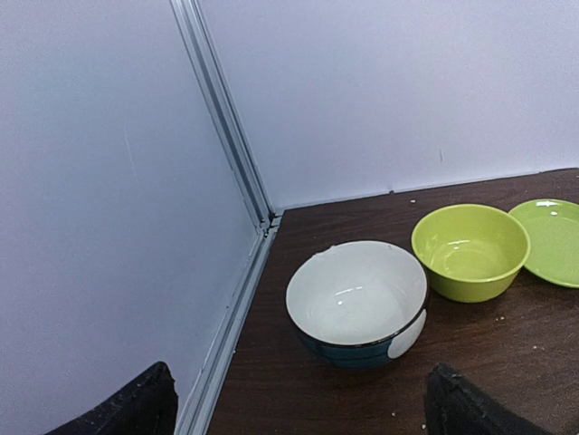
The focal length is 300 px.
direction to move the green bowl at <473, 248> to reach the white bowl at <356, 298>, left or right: left
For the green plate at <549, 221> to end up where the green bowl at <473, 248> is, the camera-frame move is 123 millimeters left, 29 millimeters down and 1 millimeter back.
